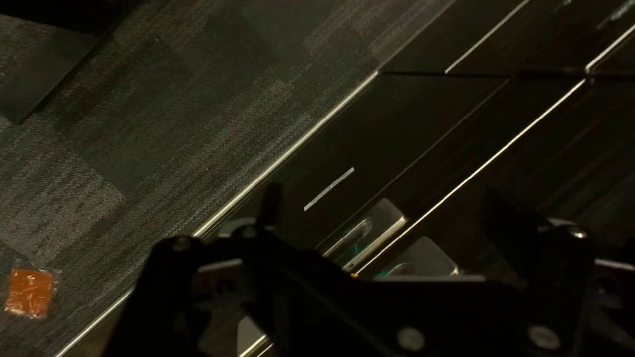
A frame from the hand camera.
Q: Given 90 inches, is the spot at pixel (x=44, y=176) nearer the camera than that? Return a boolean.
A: True
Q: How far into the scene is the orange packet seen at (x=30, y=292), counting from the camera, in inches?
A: 42.1
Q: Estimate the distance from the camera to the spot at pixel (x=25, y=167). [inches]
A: 38.1
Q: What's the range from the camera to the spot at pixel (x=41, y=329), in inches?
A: 43.6
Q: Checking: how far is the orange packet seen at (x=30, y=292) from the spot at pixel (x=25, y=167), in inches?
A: 15.1
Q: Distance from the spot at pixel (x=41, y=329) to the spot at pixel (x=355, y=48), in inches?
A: 49.6
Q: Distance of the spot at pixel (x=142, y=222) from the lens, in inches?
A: 42.2
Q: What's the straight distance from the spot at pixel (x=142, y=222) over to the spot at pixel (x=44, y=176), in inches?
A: 10.8
